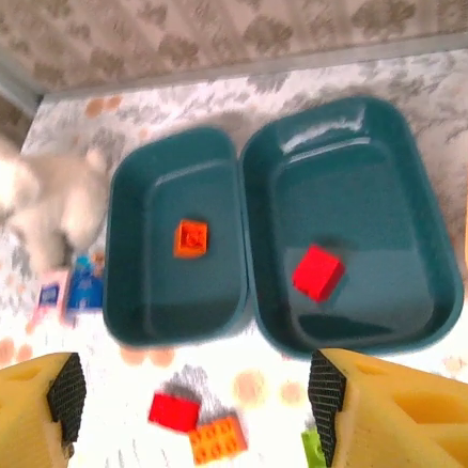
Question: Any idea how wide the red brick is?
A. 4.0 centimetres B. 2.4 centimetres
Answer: A. 4.0 centimetres

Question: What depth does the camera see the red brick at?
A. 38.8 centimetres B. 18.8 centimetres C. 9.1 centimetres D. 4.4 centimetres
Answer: A. 38.8 centimetres

